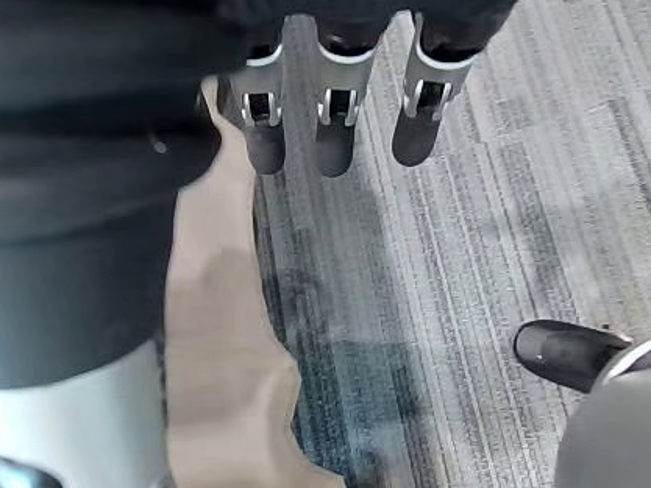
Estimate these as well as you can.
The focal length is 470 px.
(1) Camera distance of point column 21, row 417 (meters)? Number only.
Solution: 0.057
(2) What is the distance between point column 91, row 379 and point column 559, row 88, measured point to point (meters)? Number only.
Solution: 0.692
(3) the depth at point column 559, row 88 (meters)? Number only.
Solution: 0.631
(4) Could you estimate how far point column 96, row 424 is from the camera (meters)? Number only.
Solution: 0.061
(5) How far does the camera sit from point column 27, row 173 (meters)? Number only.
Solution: 0.047
